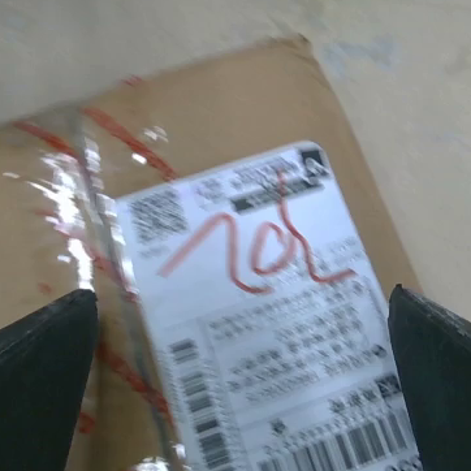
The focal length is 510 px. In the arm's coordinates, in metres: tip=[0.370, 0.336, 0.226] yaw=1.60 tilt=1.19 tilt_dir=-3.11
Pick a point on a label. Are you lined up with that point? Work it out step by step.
Label: at (249, 268)
Going straight down, the gripper lands at: (241, 309)
Offset right in the picture ≈ 0.002 m
Offset up in the picture ≈ 0.013 m
Picture right, in the arm's axes = (cos(yaw), sin(yaw)) = (cos(1.60), sin(1.60)) = (-0.029, 1.000)
Picture up, in the arm's axes = (-sin(yaw), cos(yaw)) = (-1.000, -0.029)
Move = offset right × picture right + offset up × picture up = 0.002 × (-0.029, 1.000) + 0.013 × (-1.000, -0.029) = (-0.013, 0.002) m
Goal = tip + move = (0.370, 0.336) + (-0.013, 0.002) = (0.357, 0.338) m
Distance to move = √((-0.013)² + 0.002²) = 0.013 m
Lined up (within 0.02 m)? 0.013 < 0.02, so yes
